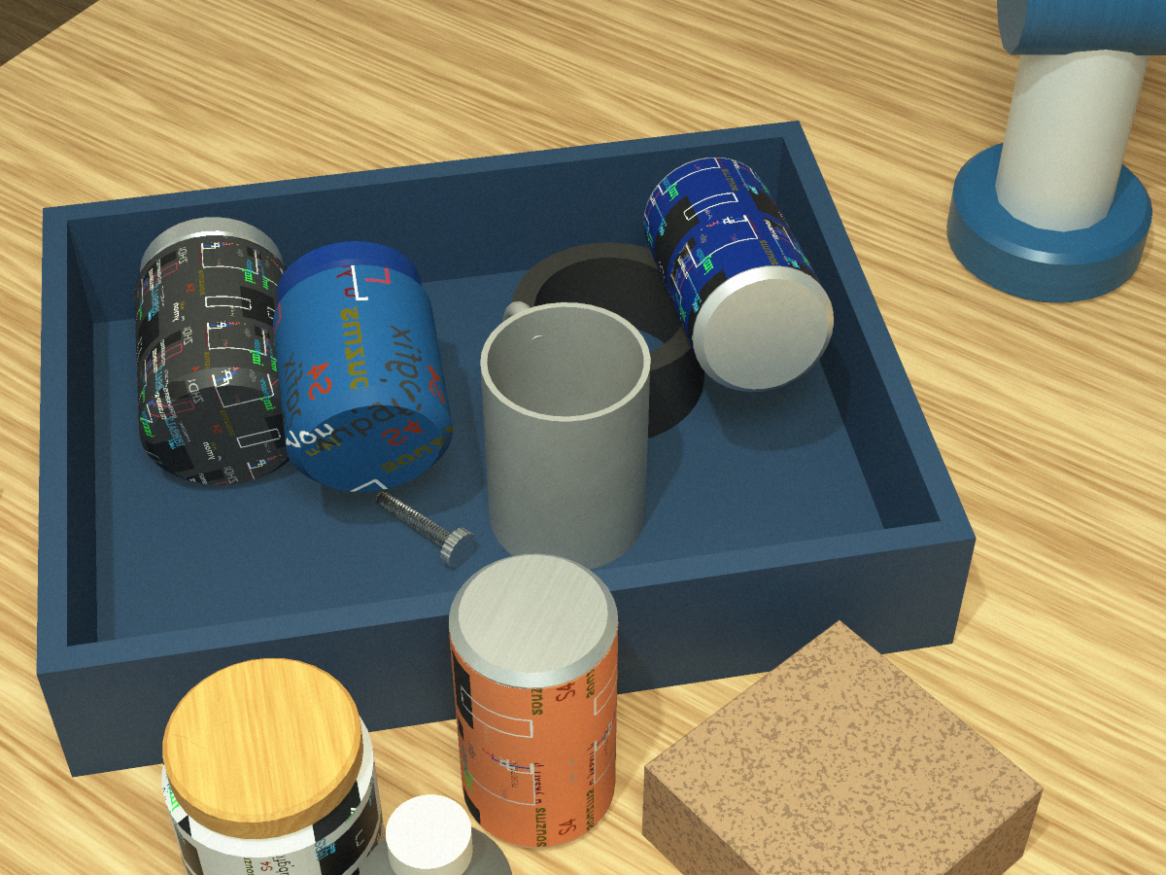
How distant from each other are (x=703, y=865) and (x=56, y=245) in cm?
45.3

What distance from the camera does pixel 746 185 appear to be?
3.071 feet

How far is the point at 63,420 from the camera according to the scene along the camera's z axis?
88.7 cm

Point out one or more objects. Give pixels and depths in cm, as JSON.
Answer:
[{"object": "can", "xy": [737, 275], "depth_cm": 86.3}, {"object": "jar", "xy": [360, 368], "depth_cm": 85.3}]

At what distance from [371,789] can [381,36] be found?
2.097ft

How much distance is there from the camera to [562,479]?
2.857ft

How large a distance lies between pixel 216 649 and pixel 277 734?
109 mm

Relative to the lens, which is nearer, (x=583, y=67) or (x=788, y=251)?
(x=788, y=251)

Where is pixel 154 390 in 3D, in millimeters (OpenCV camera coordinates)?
(-201, -22, 906)

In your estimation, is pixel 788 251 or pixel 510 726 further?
pixel 788 251

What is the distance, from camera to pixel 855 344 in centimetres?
94.3

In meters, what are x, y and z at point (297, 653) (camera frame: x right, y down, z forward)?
(-0.119, 0.091, 0.810)

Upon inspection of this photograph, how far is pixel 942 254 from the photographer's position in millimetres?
1079

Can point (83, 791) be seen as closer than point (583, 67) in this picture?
Yes

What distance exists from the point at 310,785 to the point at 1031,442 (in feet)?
1.490

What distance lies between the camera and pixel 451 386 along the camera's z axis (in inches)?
39.52

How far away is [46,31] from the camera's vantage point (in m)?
2.512

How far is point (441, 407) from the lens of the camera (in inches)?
34.14
